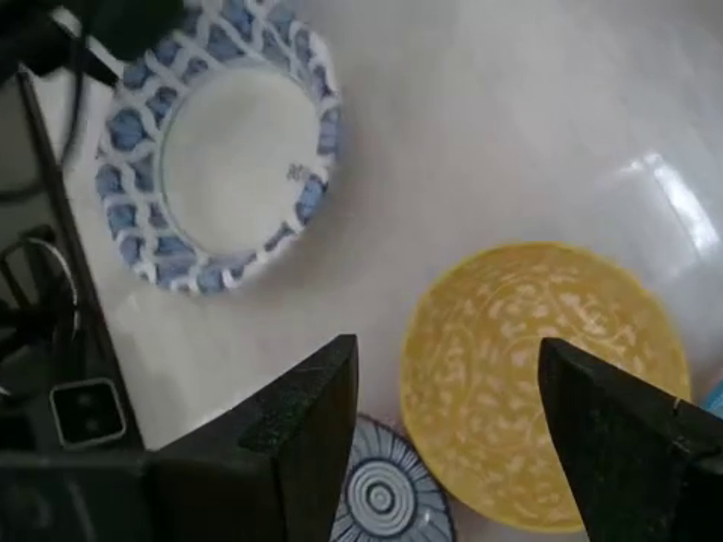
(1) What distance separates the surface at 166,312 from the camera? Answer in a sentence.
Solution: It's about 38.1cm away.
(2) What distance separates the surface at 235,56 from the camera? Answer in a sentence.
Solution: It's about 34.6cm away.
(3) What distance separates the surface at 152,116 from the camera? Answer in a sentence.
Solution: It's about 35.6cm away.
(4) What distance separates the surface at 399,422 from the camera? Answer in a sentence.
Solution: It's about 29.1cm away.
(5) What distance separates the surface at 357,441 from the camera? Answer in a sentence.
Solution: It's about 24.9cm away.
